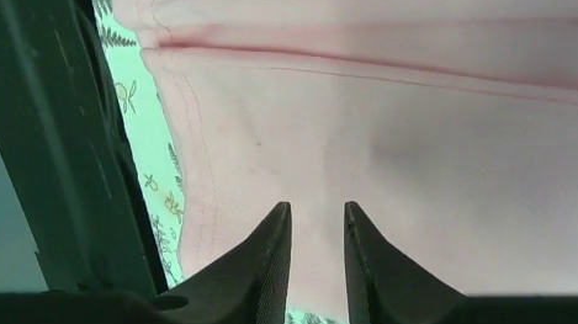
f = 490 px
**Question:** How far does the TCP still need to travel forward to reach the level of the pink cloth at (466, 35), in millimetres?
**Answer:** Around 39 mm forward.

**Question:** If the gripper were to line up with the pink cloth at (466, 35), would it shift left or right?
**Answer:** Right, that's it.

